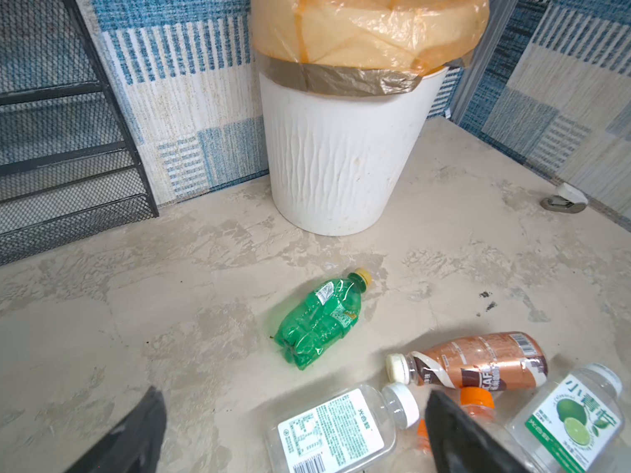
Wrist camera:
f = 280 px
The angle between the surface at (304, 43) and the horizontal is 73 degrees.
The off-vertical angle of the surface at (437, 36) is 21 degrees.
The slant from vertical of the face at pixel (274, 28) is 3 degrees.
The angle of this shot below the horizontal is 48 degrees.
